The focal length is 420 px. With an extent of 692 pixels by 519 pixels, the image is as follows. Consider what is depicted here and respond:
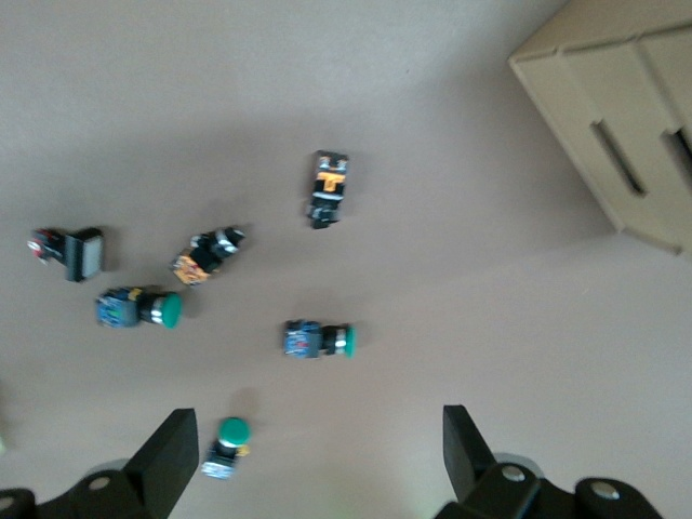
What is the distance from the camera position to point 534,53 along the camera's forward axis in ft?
1.188

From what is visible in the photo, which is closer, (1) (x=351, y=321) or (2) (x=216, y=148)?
(2) (x=216, y=148)

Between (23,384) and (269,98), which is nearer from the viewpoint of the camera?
(269,98)

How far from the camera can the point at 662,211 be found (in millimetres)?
371

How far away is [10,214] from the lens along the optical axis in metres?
0.420

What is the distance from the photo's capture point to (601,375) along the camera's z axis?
56.3cm

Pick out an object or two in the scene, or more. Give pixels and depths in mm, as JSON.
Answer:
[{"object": "push-buttons", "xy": [316, 338], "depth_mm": 473}]

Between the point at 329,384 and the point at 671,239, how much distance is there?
40.0 cm

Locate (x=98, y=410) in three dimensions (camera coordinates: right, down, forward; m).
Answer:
(-0.309, 0.185, 0.514)

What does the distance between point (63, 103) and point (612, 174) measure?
52.6 cm

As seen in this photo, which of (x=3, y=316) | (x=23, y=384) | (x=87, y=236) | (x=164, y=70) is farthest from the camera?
(x=23, y=384)

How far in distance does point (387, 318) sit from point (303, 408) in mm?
165

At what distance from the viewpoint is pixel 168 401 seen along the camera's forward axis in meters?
0.518

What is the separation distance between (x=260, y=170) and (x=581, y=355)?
0.468 metres

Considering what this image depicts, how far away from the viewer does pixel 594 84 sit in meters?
0.317

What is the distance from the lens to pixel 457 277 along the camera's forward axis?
1.607ft

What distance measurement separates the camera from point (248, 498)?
0.588m

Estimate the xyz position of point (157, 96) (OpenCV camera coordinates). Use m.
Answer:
(-0.181, -0.156, 0.393)
